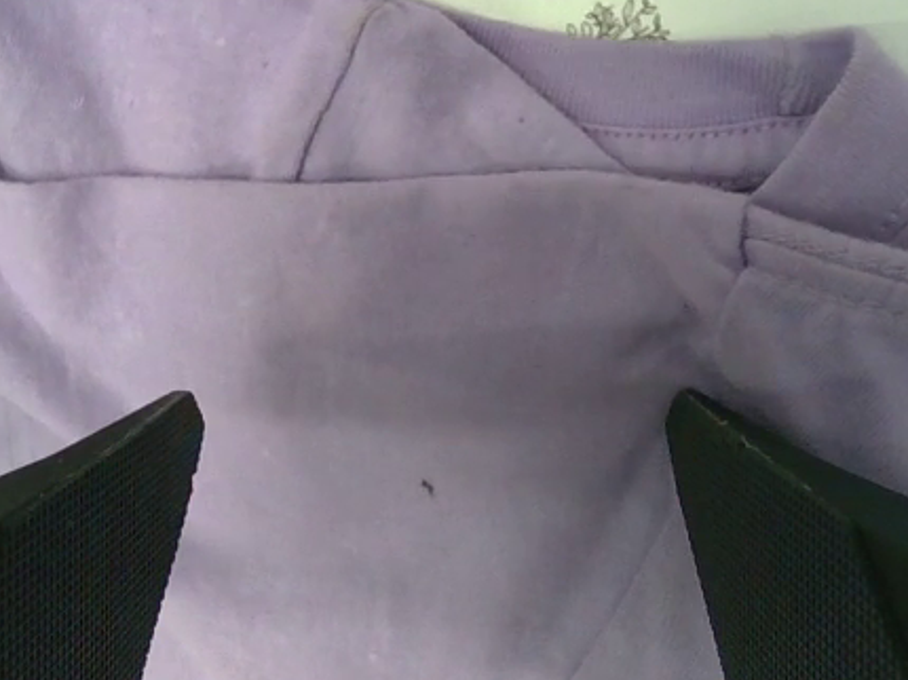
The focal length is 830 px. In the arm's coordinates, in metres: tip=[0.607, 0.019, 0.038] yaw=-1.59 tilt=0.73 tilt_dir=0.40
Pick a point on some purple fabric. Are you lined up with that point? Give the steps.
Purple fabric: at (431, 250)
Going straight down, the gripper lands at: (449, 394)
Gap right in the picture ≈ -0.004 m
Gap up in the picture ≈ 0.028 m
Picture right, in the arm's axes = (cos(yaw), sin(yaw)) = (cos(-1.59), sin(-1.59)) = (-0.019, -1.000)
Picture up, in the arm's axes = (-sin(yaw), cos(yaw)) = (1.000, -0.019)
Move = gap right · picture right + gap up · picture up = -0.004 · (-0.019, -1.000) + 0.028 · (1.000, -0.019) = (0.028, 0.003) m
Target = tip + move = (0.607, 0.019) + (0.028, 0.003) = (0.635, 0.022) m
Length of the move = √(0.028² + 0.003²) = 0.028 m
Lined up (within 0.02 m)? 0.028 ≥ 0.02, so no
